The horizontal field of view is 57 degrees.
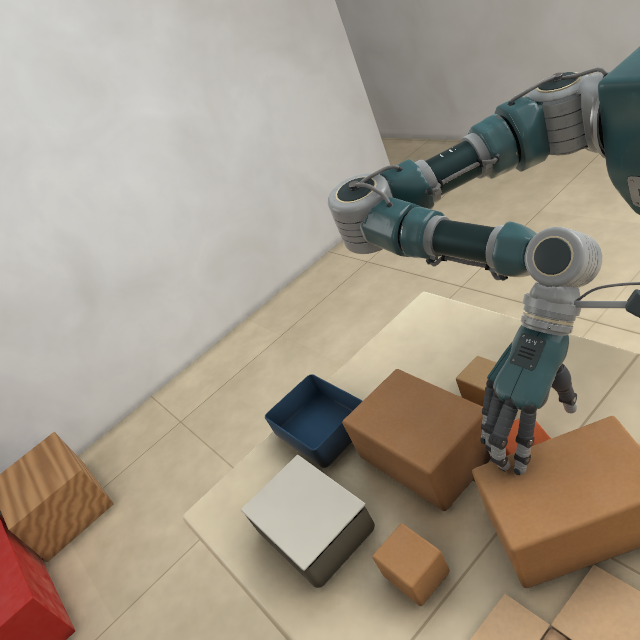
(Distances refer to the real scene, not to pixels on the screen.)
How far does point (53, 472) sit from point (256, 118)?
69.10 inches

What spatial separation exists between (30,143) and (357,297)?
1.487m

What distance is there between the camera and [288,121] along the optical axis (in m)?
2.868

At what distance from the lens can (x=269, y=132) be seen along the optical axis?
2819mm

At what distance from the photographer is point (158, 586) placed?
75.45 inches

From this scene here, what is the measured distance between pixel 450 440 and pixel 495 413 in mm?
102

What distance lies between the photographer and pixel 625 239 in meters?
2.374

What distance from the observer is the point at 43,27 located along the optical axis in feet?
7.022

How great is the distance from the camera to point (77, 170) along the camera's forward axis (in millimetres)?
2334

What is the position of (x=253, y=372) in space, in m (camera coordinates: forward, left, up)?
(2.625, 0.295, -0.233)

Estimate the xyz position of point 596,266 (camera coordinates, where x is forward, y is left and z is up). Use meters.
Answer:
(0.688, -0.322, 0.062)

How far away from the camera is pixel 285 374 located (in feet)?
8.291

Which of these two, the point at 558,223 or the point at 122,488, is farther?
the point at 558,223

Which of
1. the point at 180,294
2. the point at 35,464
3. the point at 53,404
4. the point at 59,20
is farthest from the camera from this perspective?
the point at 180,294

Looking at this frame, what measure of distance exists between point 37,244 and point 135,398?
0.824 meters

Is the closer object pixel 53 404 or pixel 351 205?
pixel 351 205

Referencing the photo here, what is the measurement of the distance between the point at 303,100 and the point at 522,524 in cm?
259.4

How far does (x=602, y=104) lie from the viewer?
800mm

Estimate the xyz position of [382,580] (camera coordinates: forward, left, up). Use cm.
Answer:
(77.5, -8.2, -34.2)

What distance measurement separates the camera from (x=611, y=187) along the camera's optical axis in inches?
105.88

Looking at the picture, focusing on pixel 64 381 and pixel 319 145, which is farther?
pixel 319 145

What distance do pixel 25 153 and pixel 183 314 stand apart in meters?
0.946

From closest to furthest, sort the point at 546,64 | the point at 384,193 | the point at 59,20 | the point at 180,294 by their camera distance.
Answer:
1. the point at 384,193
2. the point at 59,20
3. the point at 180,294
4. the point at 546,64
